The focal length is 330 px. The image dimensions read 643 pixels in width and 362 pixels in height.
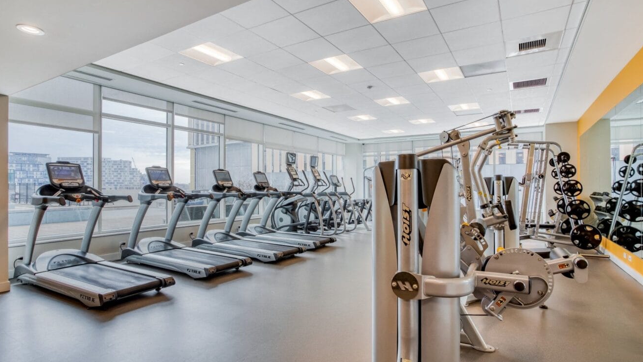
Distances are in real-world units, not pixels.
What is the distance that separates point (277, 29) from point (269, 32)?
13cm

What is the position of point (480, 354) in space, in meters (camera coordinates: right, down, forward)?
(1.12, 1.23, 2.34)

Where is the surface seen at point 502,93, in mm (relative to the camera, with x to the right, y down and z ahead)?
(3510, -1685, 6512)

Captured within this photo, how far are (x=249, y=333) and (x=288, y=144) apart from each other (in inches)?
311

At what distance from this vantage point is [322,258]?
562cm

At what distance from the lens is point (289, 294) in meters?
3.73

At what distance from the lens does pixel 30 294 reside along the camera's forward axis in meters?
3.71

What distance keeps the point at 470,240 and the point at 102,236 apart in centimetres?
561

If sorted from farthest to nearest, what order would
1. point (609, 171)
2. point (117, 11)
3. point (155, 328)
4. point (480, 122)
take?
1. point (480, 122)
2. point (609, 171)
3. point (155, 328)
4. point (117, 11)

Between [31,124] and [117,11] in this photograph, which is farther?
[31,124]

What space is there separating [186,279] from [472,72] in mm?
5258

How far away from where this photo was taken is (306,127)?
9769 millimetres

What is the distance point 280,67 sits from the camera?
5.11 metres

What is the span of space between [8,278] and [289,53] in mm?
4519

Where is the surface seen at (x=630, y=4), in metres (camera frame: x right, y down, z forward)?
(2.90, -1.65, 3.18)

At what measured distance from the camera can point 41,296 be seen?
12.0ft

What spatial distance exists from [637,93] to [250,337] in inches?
212

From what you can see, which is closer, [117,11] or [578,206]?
[117,11]

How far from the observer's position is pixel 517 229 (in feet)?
13.1

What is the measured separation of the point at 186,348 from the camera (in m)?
2.45

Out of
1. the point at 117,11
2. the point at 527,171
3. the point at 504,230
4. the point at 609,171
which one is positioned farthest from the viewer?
the point at 609,171

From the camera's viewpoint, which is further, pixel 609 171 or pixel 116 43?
pixel 609 171

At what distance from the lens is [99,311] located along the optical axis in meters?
3.22
